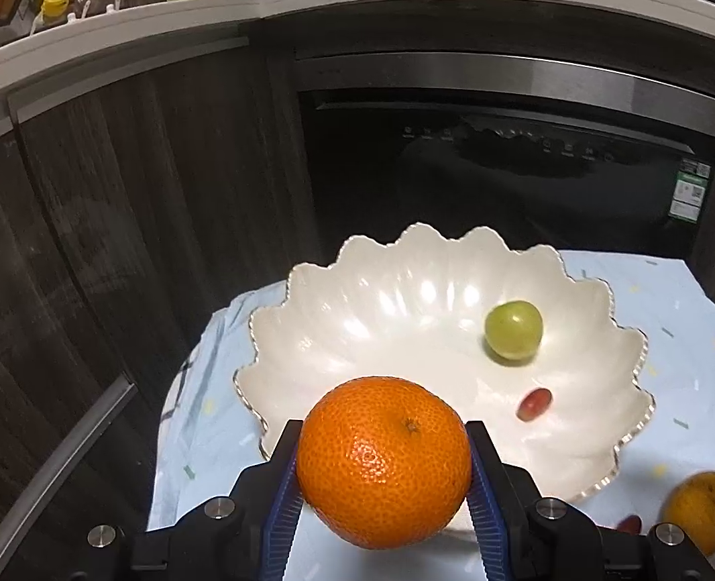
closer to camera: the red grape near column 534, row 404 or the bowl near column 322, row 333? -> The red grape
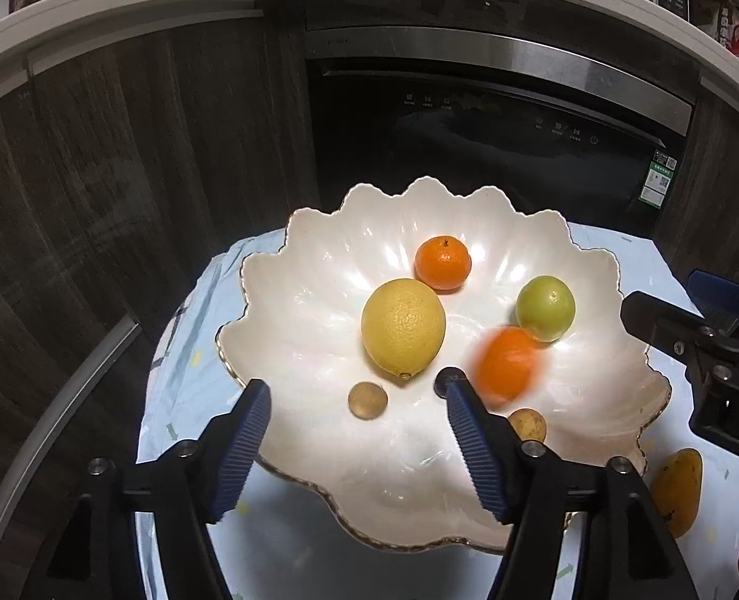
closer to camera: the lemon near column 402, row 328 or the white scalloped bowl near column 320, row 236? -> The lemon
